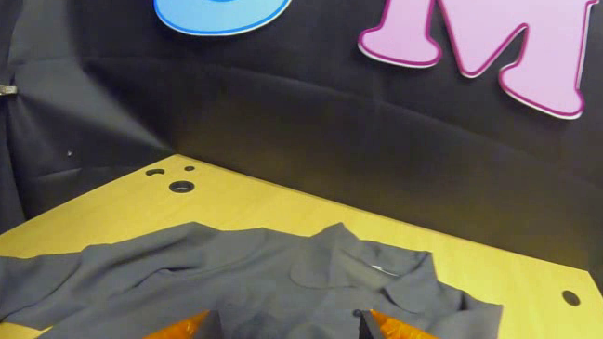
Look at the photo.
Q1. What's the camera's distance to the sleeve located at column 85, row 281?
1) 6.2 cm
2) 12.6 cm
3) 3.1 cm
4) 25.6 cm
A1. 4) 25.6 cm

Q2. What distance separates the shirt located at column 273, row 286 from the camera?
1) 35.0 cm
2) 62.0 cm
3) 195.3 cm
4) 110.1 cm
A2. 1) 35.0 cm

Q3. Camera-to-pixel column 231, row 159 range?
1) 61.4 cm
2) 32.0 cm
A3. 1) 61.4 cm

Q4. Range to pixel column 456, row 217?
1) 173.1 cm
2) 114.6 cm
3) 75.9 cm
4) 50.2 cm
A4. 4) 50.2 cm

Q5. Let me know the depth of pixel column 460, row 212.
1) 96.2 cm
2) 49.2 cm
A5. 2) 49.2 cm

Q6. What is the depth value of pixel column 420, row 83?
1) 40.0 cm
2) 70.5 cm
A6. 1) 40.0 cm

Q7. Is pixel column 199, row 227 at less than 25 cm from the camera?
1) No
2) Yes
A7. 1) No

